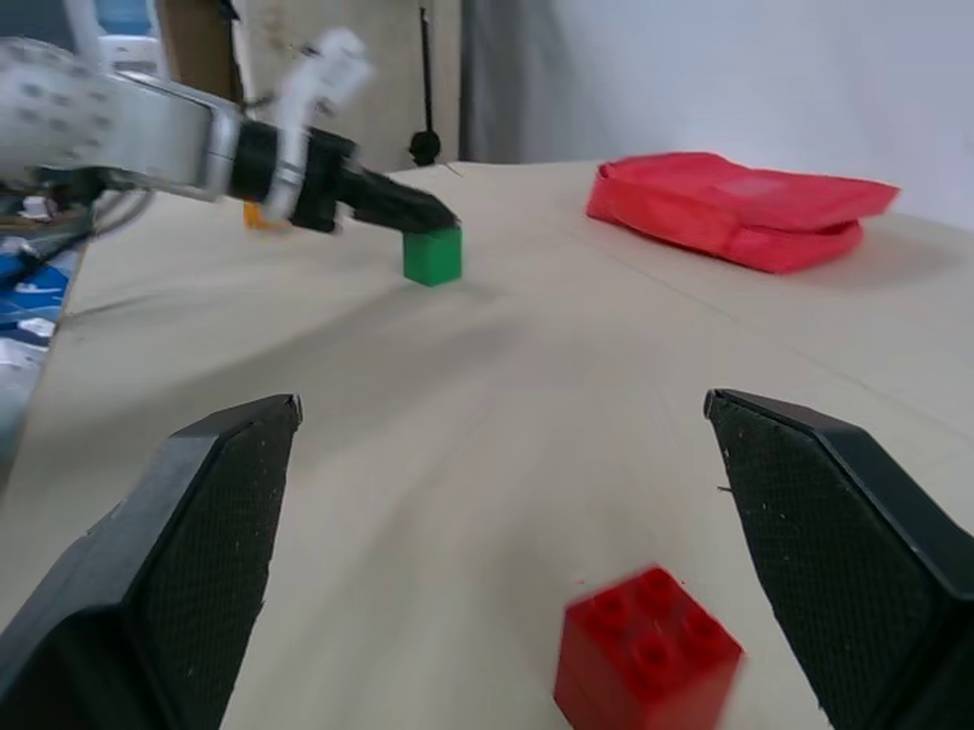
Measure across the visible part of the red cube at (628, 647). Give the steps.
Real size: about 4.3 cm
Endpoints: (559, 647), (741, 647)
Size in pixels = 741 - 559 = 182 px
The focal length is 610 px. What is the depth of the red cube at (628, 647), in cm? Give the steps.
Distance from the camera = focal length * real size / size in pixels = 610 * 4.3 / 182 = 14.4 cm
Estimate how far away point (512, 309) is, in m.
0.389
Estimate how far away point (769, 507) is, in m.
0.084
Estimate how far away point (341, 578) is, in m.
0.195
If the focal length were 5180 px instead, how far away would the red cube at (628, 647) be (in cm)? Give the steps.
Distance from the camera = focal length * real size / size in pixels = 5180 * 4.3 / 182 = 122.4 cm
